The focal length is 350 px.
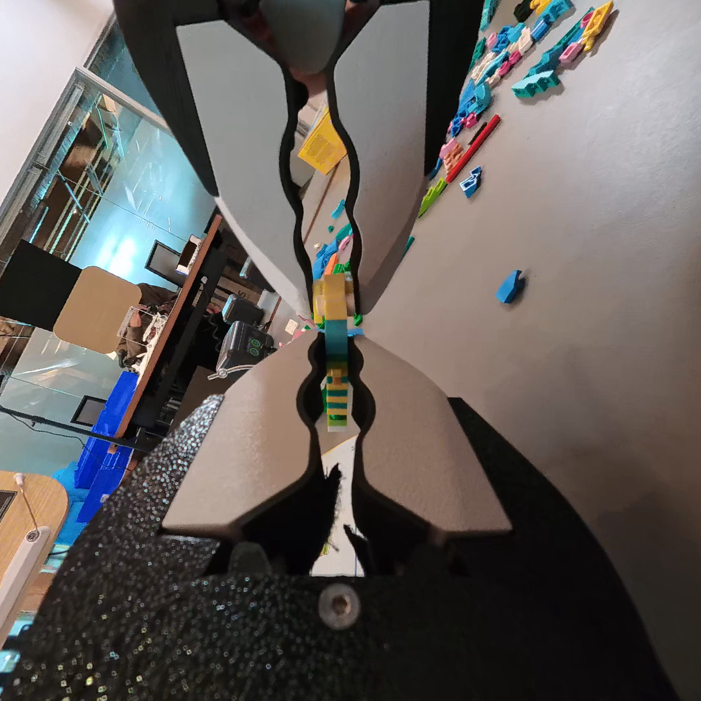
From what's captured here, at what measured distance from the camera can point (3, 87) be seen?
2909mm

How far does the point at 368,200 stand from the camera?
0.12 metres

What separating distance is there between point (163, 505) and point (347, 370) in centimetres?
7.5

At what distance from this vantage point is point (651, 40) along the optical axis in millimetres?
170

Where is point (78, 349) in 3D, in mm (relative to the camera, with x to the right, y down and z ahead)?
(-2606, -6, 3223)

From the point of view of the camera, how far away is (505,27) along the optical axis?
28.2 cm

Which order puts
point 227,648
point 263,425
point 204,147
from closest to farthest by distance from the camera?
point 227,648, point 263,425, point 204,147

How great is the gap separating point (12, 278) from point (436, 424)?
1.73m

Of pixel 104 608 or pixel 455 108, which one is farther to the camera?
pixel 455 108

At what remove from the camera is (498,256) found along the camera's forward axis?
0.19 meters

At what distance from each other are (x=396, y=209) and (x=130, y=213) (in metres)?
4.17

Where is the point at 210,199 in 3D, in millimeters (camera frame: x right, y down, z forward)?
(-1532, -1637, 3808)

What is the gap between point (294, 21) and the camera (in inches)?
4.29

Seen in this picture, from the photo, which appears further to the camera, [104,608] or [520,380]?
[520,380]

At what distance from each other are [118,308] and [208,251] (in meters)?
0.48

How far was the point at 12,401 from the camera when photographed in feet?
9.78

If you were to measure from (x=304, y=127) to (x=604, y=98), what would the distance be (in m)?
4.79

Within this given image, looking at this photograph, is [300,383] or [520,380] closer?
[300,383]

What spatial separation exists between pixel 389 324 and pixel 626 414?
0.517ft

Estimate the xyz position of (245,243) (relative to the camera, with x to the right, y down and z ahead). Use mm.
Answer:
(-37, -37, 123)

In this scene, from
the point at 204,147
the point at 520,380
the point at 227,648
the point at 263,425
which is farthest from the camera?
the point at 520,380

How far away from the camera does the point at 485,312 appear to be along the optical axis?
0.18 metres

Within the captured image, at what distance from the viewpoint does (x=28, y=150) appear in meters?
3.00
